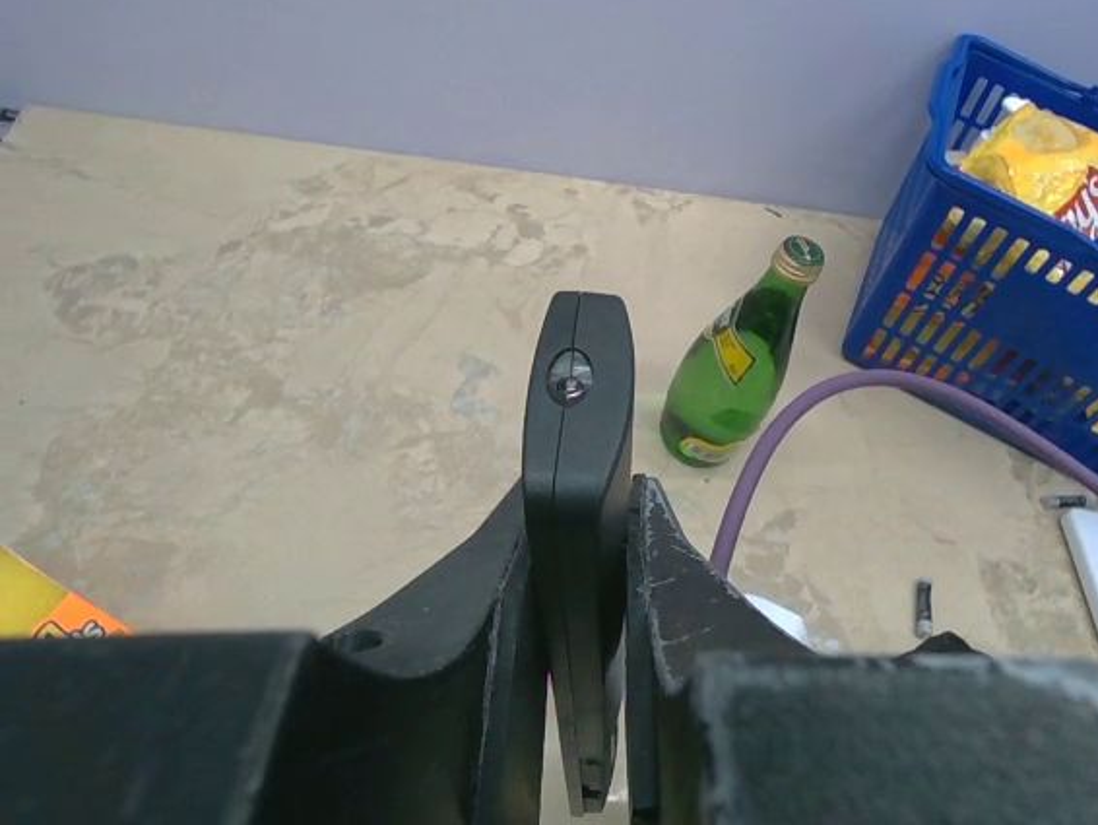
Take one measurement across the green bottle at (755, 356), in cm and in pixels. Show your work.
Physical size ≈ 5.6 cm
Endpoints: (708, 328), (785, 374)
Apparent size = √((785 - 708)² + (374 - 328)²) = 90 px
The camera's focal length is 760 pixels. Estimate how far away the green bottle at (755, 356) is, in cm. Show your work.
Depth = focal length × physical size / apparent size = 760 × 5.6 / 90 = 47.3 cm
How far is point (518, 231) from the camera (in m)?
0.656
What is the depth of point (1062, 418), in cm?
60.5
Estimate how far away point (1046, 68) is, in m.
0.681
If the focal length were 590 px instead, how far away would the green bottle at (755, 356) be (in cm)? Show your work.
Depth = focal length × physical size / apparent size = 590 × 5.6 / 90 = 36.7 cm
